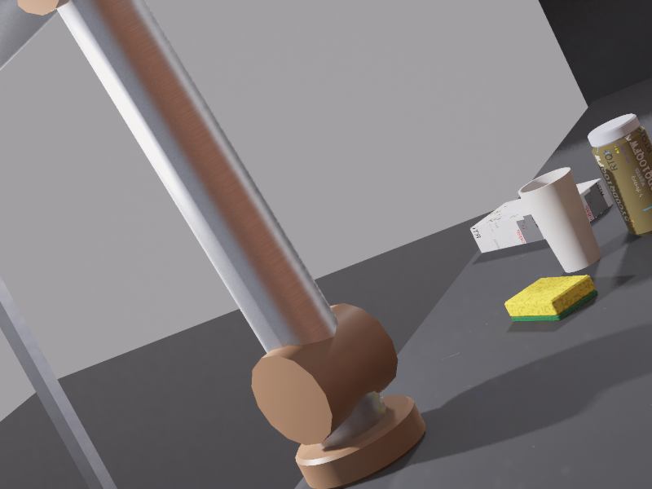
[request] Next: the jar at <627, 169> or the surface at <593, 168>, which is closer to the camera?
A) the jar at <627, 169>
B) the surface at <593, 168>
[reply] A
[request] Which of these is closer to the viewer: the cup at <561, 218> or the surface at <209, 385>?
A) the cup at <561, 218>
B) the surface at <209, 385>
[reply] A
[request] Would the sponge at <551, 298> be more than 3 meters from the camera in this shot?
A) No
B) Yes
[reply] A
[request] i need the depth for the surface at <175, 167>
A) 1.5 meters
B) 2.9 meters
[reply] A
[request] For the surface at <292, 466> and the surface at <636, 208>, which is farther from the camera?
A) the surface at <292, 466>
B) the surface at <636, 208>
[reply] A
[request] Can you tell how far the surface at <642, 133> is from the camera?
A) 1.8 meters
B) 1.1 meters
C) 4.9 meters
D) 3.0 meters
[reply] A
